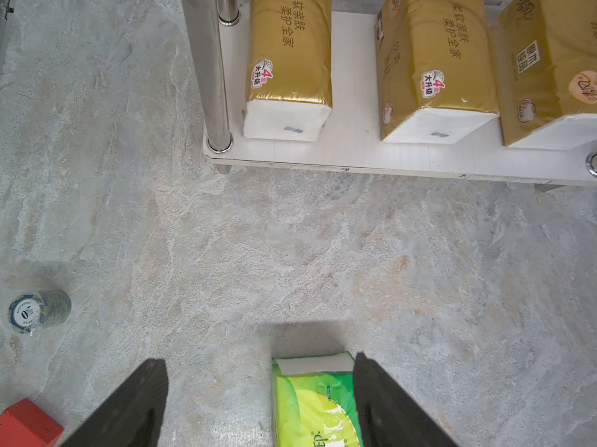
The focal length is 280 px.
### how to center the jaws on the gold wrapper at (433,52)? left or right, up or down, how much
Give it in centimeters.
It needs 16.2 centimetres to the right and 9.5 centimetres up.

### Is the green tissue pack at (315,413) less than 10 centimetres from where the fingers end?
No

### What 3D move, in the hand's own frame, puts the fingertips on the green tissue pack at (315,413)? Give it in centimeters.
Measured from the fingertips in gripper coordinates, the green tissue pack at (315,413) lies 5.1 centimetres to the right, 19.3 centimetres down and 9.3 centimetres forward.

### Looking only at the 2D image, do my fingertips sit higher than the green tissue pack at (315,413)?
Yes.

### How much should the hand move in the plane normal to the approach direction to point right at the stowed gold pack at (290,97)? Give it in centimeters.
The alignment correction needed for the stowed gold pack at (290,97) in the tool frame is 2.5 centimetres to the right and 6.1 centimetres up.

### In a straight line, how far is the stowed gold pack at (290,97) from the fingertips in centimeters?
Around 21.0 centimetres, I'd say.

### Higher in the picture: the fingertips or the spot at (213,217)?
The spot at (213,217) is higher in the picture.

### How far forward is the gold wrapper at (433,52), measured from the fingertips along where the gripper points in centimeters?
23.3 centimetres more.

